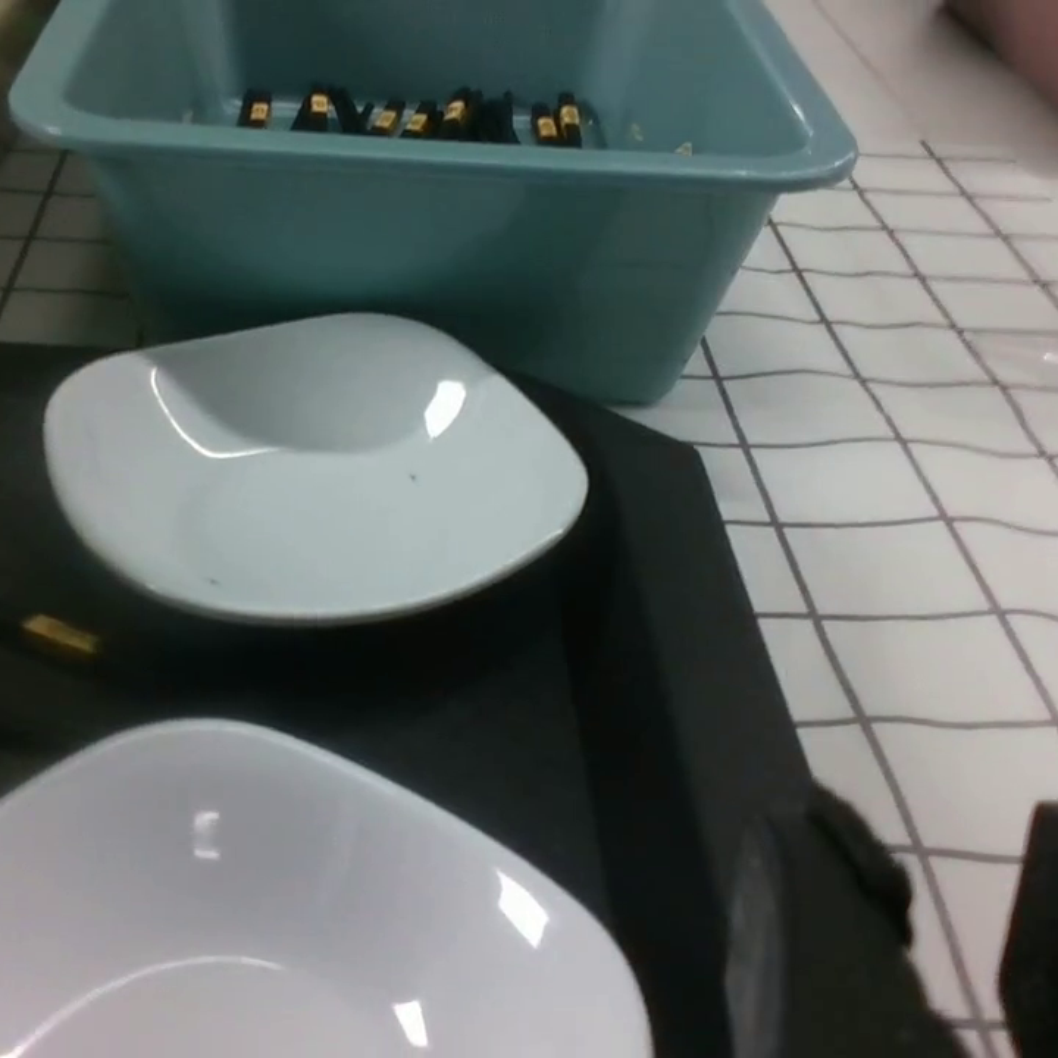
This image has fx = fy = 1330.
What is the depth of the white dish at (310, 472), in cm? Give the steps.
Physical size ~ 12.9 cm
Opposite edges: (68, 518), (556, 431)
Size in the image = sqrt((556 - 68)**2 + (518 - 431)**2) = 496 px
Distance from the camera = focal length * physical size / size in the image = 1330 * 12.9 / 496 = 34.6 cm
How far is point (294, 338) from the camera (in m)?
0.383
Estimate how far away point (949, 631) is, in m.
0.356
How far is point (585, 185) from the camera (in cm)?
34.6
